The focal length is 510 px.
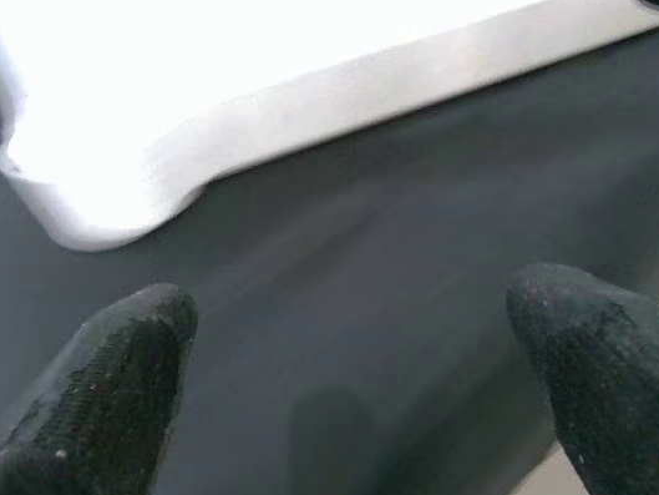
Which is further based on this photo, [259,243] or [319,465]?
[259,243]

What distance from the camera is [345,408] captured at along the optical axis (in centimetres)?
16.5

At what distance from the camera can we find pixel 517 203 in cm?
21.4

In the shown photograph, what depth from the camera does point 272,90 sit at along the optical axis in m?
0.218

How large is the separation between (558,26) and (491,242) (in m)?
0.139

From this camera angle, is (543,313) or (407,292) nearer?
(543,313)

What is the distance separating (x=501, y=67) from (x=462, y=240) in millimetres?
113

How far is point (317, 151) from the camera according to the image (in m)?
0.250

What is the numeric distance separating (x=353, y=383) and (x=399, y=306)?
0.035 meters

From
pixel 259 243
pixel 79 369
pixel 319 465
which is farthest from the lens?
pixel 259 243

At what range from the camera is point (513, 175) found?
8.97 inches

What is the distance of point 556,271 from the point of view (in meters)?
0.093

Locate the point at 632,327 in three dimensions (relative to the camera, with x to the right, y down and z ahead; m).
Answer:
(0.042, 0.011, 0.071)

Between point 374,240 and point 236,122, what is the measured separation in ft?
0.255

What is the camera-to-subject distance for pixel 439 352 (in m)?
0.177

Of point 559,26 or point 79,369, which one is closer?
point 79,369

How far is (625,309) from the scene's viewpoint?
0.243ft

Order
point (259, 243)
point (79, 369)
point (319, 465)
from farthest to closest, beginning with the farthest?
point (259, 243) > point (319, 465) > point (79, 369)

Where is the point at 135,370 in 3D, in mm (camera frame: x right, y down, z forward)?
(-28, 18, 74)

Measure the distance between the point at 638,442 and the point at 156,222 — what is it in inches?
7.69

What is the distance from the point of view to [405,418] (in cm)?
16.5

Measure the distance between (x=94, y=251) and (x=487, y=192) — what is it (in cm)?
17.1

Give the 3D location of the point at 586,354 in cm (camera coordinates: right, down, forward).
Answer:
(3.8, 1.6, 7.6)
